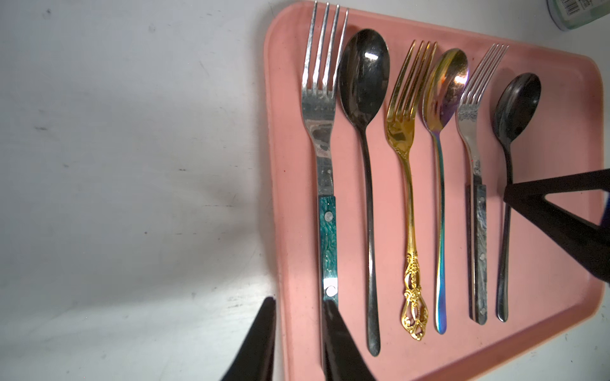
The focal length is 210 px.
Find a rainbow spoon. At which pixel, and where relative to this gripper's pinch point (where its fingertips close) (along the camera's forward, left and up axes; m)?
[447, 86], offset (0.065, -0.109, 0.120)

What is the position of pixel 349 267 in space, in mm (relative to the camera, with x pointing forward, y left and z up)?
(153, -34, -54)

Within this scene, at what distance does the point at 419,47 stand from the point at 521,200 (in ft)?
0.465

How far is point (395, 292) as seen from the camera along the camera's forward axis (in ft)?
0.548

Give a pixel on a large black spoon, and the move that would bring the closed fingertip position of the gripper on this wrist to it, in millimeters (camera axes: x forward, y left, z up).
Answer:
(362,75), offset (43, -40, 117)

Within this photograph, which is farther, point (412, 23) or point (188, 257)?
point (412, 23)

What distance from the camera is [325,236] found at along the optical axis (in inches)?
5.61

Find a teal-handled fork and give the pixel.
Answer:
(321, 99)

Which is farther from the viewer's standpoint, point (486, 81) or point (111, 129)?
point (486, 81)

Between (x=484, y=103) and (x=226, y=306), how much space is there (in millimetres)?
260

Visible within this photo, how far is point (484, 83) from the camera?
18.7cm

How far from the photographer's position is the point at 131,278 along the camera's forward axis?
115 mm

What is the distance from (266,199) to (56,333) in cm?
12.0

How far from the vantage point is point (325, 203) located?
0.467 feet

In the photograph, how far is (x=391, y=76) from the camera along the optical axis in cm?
16.1

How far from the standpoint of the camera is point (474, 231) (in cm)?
18.5

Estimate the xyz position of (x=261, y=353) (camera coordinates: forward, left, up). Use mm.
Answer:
(65, 12, -48)

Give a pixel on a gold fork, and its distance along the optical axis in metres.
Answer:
(404,126), 0.163 metres

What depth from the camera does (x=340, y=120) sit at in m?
0.149

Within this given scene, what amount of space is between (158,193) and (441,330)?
0.770 feet

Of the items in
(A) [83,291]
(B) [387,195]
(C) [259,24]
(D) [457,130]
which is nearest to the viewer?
(A) [83,291]
